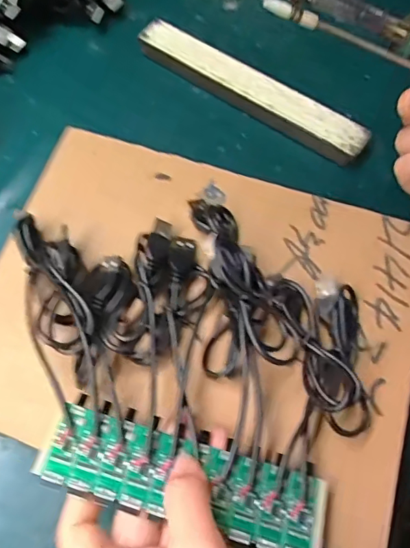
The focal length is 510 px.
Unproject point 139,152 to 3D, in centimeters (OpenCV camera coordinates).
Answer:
(-4.7, -8.5, 35.5)

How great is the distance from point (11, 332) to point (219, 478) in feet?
0.474

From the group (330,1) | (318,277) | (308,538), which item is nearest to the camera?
(308,538)

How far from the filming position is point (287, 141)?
0.408 metres

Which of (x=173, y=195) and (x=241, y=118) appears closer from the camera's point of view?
(x=173, y=195)

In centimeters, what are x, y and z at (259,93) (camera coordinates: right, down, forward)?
(4.2, -14.1, 40.1)

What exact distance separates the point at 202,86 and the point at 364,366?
0.258 metres

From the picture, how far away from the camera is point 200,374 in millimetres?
292

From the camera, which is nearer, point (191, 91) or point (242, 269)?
point (242, 269)

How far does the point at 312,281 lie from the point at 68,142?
194mm

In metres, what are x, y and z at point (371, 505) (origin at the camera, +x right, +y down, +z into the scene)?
(0.088, 0.123, 0.274)

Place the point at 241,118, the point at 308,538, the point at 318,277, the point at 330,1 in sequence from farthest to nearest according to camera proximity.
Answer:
the point at 241,118 → the point at 318,277 → the point at 330,1 → the point at 308,538

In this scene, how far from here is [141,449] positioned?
0.836 feet

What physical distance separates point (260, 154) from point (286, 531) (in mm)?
274

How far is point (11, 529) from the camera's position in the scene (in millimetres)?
283

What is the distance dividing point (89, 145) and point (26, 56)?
145 mm

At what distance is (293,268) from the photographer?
0.325m

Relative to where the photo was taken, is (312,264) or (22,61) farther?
(22,61)

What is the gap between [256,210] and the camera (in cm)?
34.1

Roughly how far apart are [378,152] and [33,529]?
35.0cm

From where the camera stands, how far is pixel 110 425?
0.259m

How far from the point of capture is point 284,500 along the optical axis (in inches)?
9.91

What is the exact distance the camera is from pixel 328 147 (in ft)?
1.297
